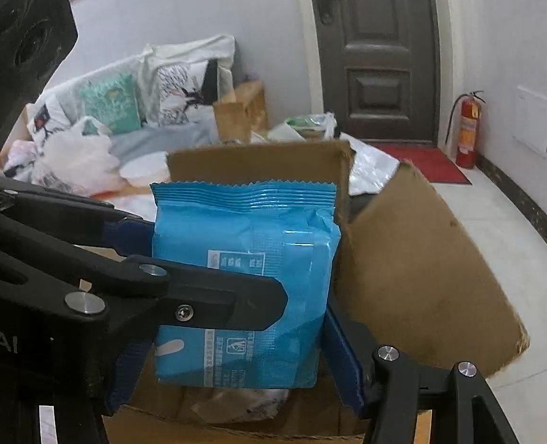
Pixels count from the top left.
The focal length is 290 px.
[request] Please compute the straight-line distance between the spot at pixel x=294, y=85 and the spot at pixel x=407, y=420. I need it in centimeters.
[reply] 180.6
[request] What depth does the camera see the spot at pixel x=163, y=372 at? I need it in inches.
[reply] 3.8
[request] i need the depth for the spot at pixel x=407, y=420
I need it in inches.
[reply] 2.0
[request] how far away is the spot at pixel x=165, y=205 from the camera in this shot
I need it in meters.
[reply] 0.103
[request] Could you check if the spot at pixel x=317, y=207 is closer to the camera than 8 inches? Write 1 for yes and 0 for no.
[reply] 1
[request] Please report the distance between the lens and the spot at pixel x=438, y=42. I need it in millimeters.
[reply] 1510
